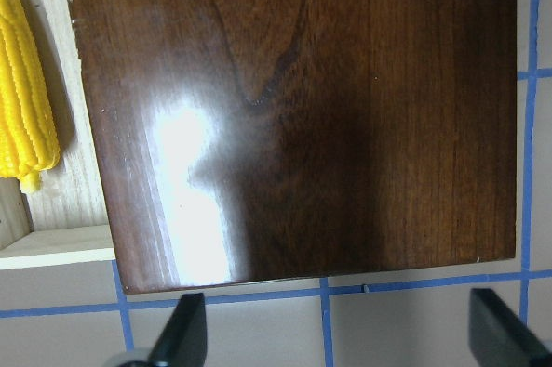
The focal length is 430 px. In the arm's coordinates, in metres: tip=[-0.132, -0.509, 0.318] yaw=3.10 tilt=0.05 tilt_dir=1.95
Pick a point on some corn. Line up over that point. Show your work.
Corn: at (30, 150)
Spot straight below the gripper: (318, 209)
Offset right in the picture ≈ -0.256 m
Offset up in the picture ≈ 0.020 m
Picture right, in the arm's axes = (cos(yaw), sin(yaw)) = (cos(3.10), sin(3.10)) = (-0.999, 0.042)
Picture up, in the arm's axes = (-sin(yaw), cos(yaw)) = (-0.042, -0.999)
Move = offset right × picture right + offset up × picture up = -0.256 × (-0.999, 0.042) + 0.020 × (-0.042, -0.999) = (0.255, -0.031) m
Goal = tip + move = (-0.132, -0.509) + (0.255, -0.031) = (0.123, -0.540) m
Distance to move = √(0.255² + (-0.031)²) = 0.257 m
Lined up before the move (within 0.02 m)? 0.257 ≥ 0.02, so no
